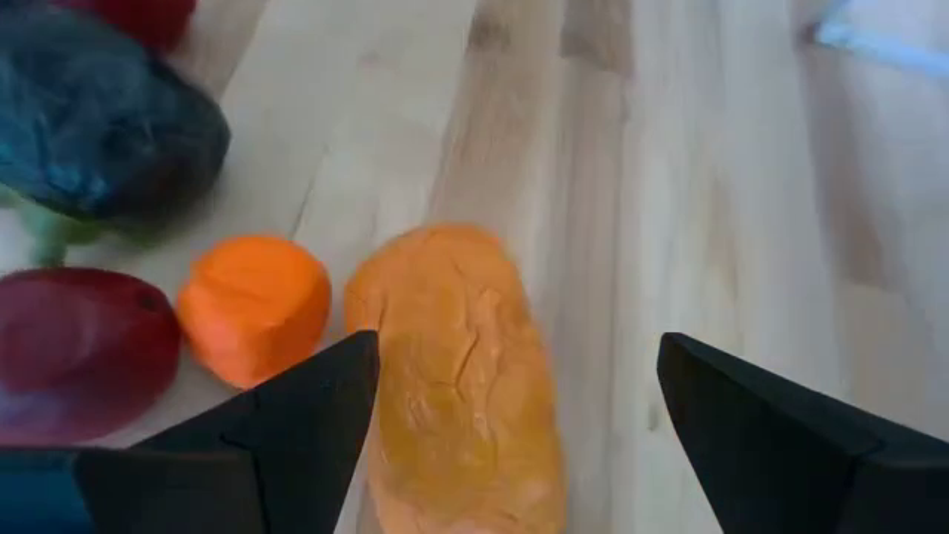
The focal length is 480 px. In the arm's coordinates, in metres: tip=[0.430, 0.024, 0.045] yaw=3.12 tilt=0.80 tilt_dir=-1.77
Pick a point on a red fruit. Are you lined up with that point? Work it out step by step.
Red fruit: at (91, 334)
Where the gripper would land if it went straight down: (514, 359)
Offset right in the image ≈ -0.097 m
Offset up in the image ≈ 0.004 m
Image right, in the arm's axes = (cos(yaw), sin(yaw)) = (cos(3.12), sin(3.12)) = (-1.000, 0.022)
Image up, in the arm's axes = (-sin(yaw), cos(yaw)) = (-0.022, -1.000)
Move = offset right × image right + offset up × image up = -0.097 × (-1.000, 0.022) + 0.004 × (-0.022, -1.000) = (0.097, -0.006) m
New position = tip + move = (0.430, 0.024) + (0.097, -0.006) = (0.527, 0.018) m
Length of the move = √(0.097² + (-0.006)²) = 0.097 m
Lined up (within 0.02 m)? 0.097 ≥ 0.02, so no
